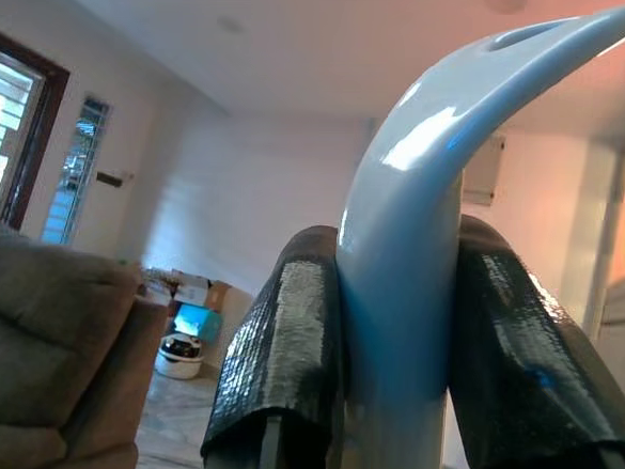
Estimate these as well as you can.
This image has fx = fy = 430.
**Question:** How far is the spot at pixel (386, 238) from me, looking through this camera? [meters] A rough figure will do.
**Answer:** Roughly 0.07 m.

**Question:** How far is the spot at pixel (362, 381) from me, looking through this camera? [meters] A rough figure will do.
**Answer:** Roughly 0.08 m.

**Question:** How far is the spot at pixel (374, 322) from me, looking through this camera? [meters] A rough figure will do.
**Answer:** Roughly 0.07 m.

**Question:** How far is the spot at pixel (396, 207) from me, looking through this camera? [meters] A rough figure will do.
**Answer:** Roughly 0.07 m.

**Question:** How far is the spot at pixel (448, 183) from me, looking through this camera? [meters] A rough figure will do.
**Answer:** Roughly 0.07 m.

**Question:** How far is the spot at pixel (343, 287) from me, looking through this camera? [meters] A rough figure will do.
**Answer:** Roughly 0.07 m.

